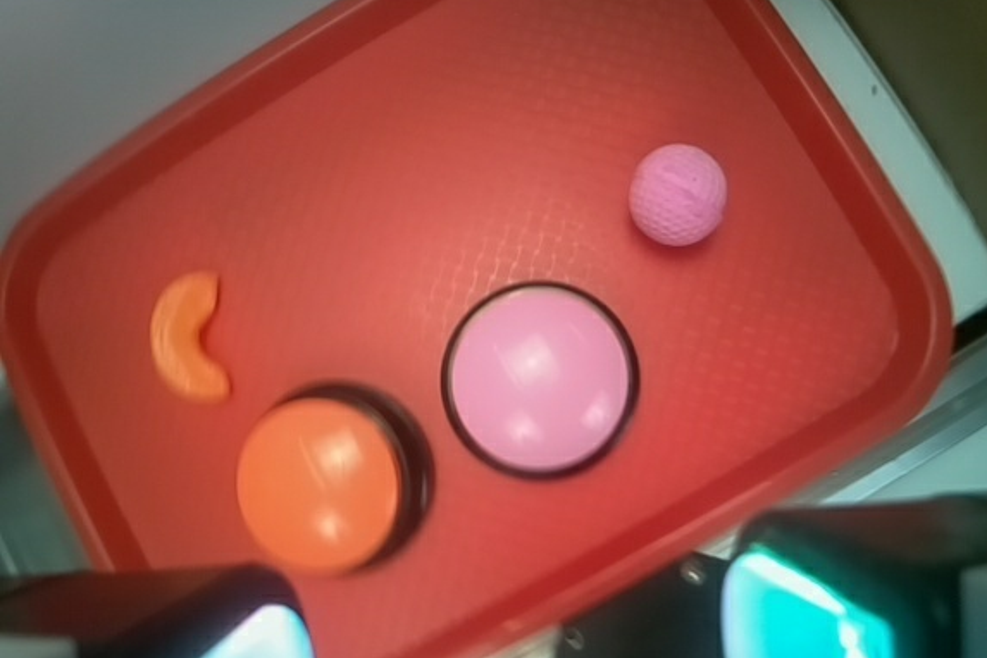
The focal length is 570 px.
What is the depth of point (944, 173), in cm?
26.4
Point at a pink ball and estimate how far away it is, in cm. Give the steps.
Position in the image: (679, 185)
Endpoints: (677, 145), (677, 245)
Size in the image = 245 - 145 = 100 px
Real size: about 4.0 cm
Depth = focal length * real size / size in the image = 570 * 4.0 / 100 = 22.8 cm
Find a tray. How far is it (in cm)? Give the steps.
Position in the image: (431, 150)
Endpoints: (296, 27), (614, 589)
Size in the image = sqrt((614 - 296)^2 + (589 - 27)^2) = 646 px
Real size: about 30.7 cm
Depth = focal length * real size / size in the image = 570 * 30.7 / 646 = 27.1 cm
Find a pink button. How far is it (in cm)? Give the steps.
Position in the image: (541, 362)
Endpoints: (445, 378), (634, 378)
Size in the image = 634 - 445 = 189 px
Real size: about 7.8 cm
Depth = focal length * real size / size in the image = 570 * 7.8 / 189 = 23.5 cm
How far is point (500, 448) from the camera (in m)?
0.234
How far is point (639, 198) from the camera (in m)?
0.233
